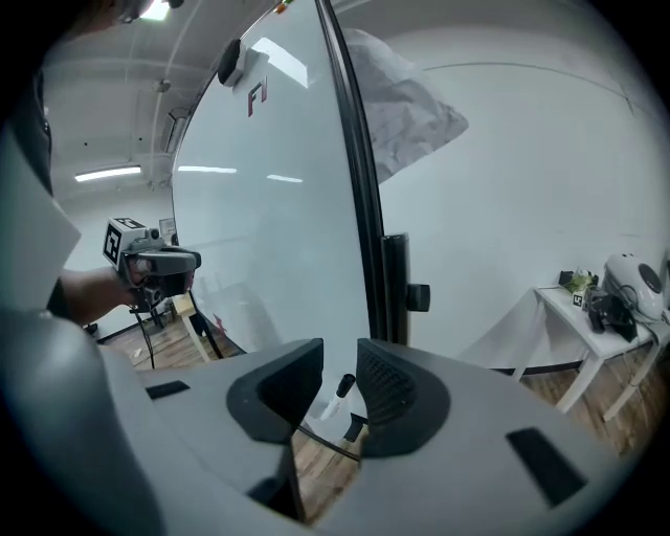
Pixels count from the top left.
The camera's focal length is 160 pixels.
Estimate the distance between the camera and the spot at pixel <263, 324>. [centimeters]
30.2 cm
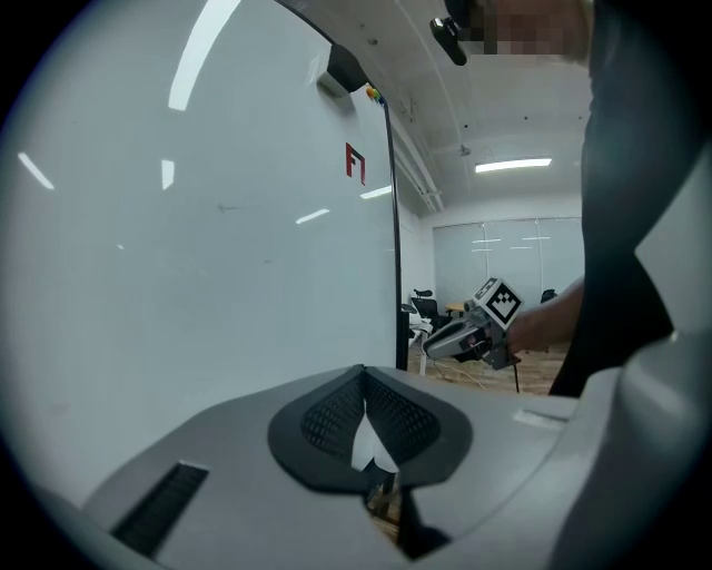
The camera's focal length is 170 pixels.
Estimate the distance between the camera and the spot at pixel <223, 220>. [centimeters]
9.5 cm
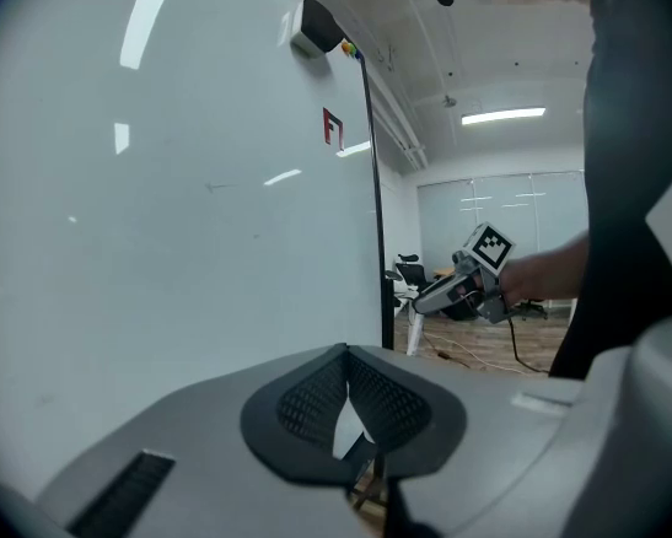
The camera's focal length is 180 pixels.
Estimate the distance between the camera and the spot at pixel <410, 134>. [centimeters]
200.9 cm
